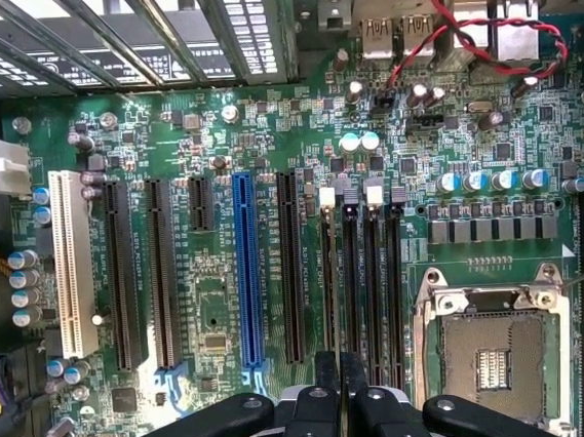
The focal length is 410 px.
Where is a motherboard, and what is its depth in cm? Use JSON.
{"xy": [221, 235], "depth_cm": 19.7}
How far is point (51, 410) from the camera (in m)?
0.201
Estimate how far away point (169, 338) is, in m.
0.190
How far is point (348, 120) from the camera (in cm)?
19.3
